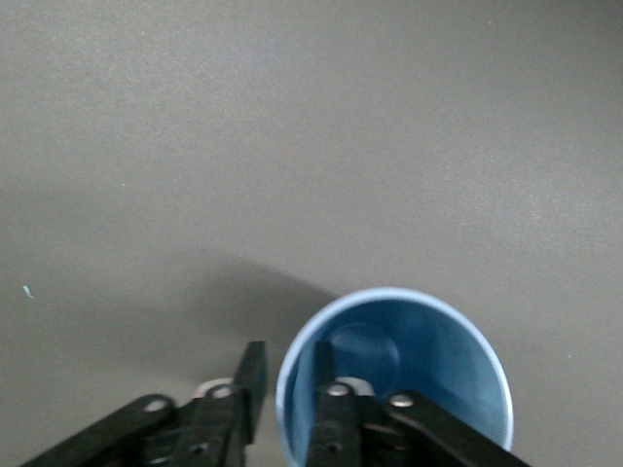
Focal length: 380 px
the camera and the point at (531, 314) less than 100 millimeters apart?
Answer:
nope
Distance of the point at (94, 89) relative to the point at (433, 225)?
Answer:
205 millimeters
From the camera's point of view, is the point at (567, 376) or the point at (94, 89) farther away?
Answer:
the point at (567, 376)
